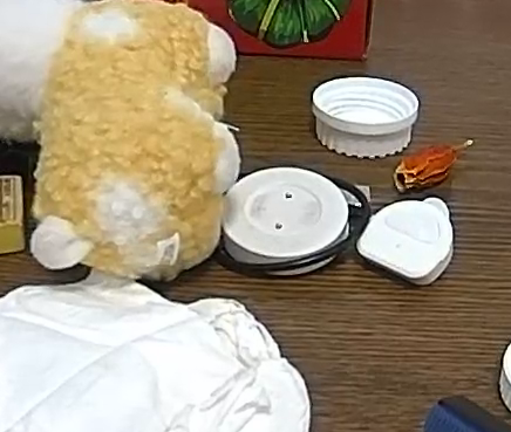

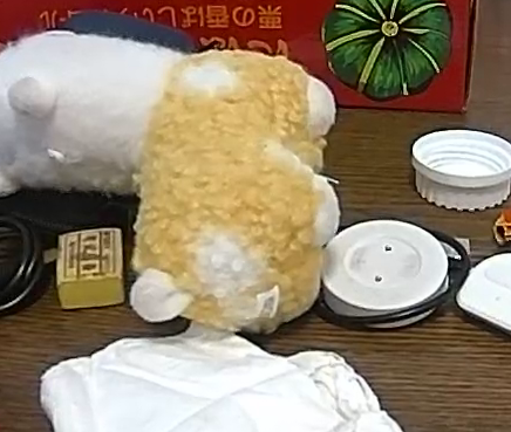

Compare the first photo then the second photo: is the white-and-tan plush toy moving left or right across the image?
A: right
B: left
A
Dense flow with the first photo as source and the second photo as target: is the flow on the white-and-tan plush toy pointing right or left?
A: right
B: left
A
